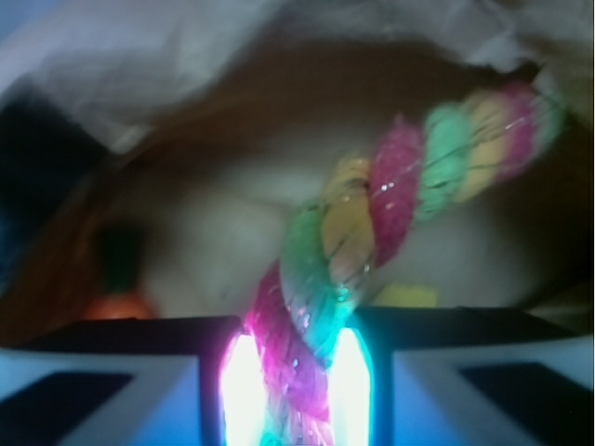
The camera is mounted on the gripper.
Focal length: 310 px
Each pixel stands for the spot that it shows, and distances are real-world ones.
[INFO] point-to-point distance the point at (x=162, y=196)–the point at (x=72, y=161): 81 millimetres
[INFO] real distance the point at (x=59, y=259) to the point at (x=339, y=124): 127 millimetres
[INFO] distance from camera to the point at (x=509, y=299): 124 millimetres
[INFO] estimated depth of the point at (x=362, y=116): 114 millimetres
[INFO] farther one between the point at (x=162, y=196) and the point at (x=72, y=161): the point at (x=162, y=196)
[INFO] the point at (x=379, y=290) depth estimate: 130 millimetres
